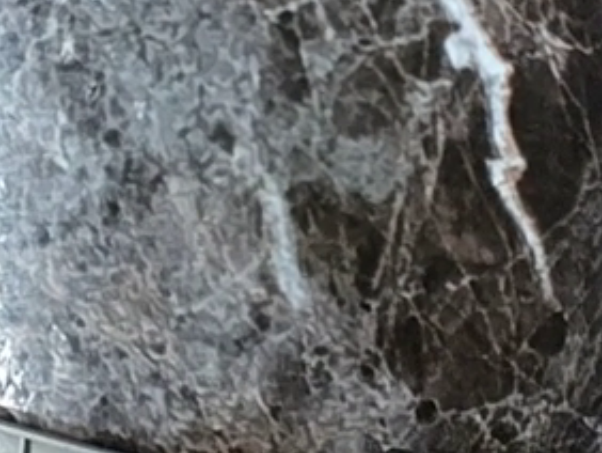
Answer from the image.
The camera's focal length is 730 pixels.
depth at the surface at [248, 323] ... 99 mm
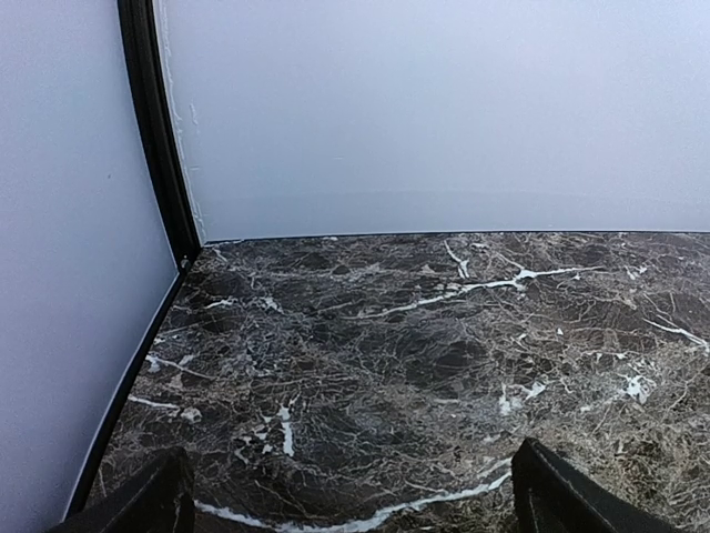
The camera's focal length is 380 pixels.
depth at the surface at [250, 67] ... 362 mm
